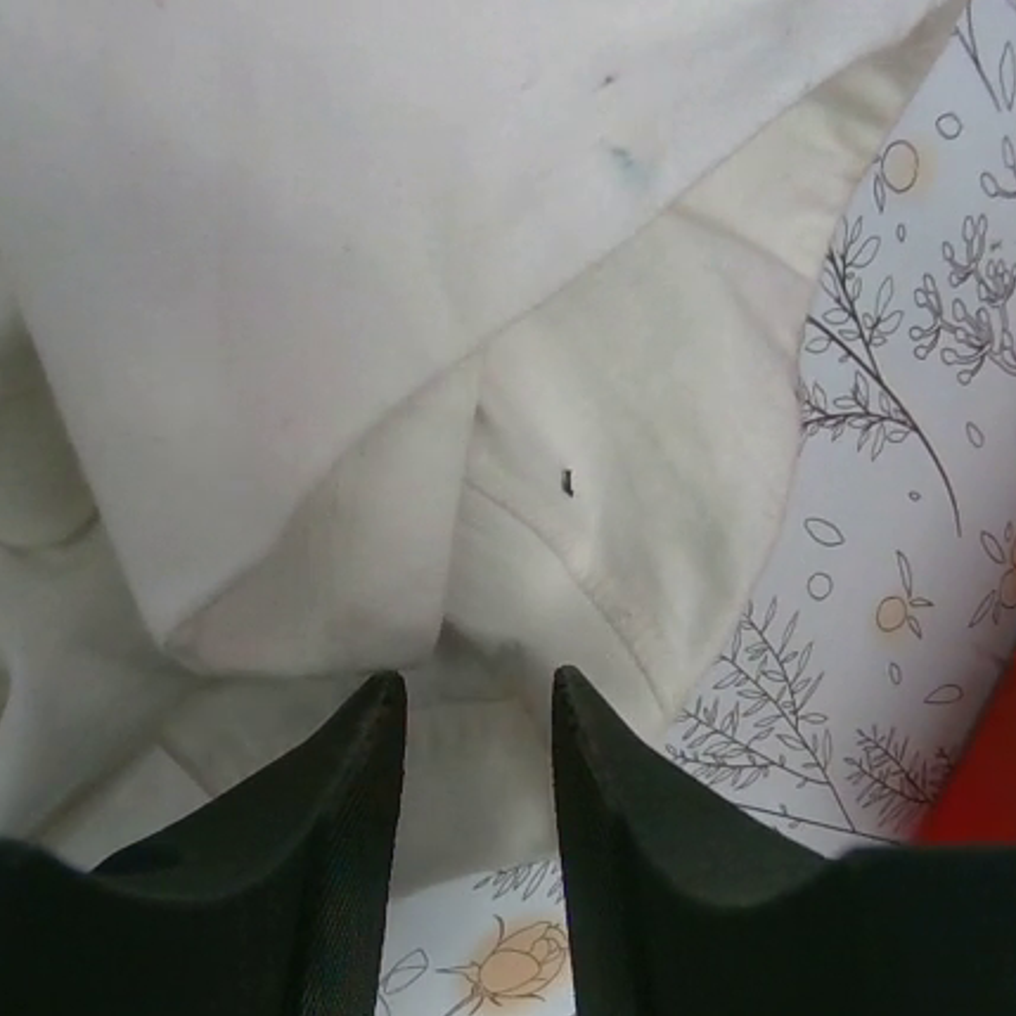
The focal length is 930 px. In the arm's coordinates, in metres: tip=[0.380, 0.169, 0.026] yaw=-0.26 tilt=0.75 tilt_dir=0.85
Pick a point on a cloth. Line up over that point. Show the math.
Cloth: pixel (401, 294)
Going straight down, the gripper lands at: (463, 676)
Offset right in the image: about -0.018 m
Offset up in the image: about 0.058 m
Image right, in the arm's axes = (cos(yaw), sin(yaw)) = (cos(-0.26), sin(-0.26)) = (0.966, -0.257)
Image up, in the arm's axes = (-sin(yaw), cos(yaw)) = (0.257, 0.966)
Move = offset right * image right + offset up * image up = -0.018 * (0.966, -0.257) + 0.058 * (0.257, 0.966) = (-0.002, 0.061) m
Goal = tip + move = (0.380, 0.169) + (-0.002, 0.061) = (0.378, 0.230) m
Distance to move = sqrt((-0.002)^2 + 0.061^2) = 0.061 m
Lined up before moving (within 0.02 m)? 0.061 >= 0.02, so no
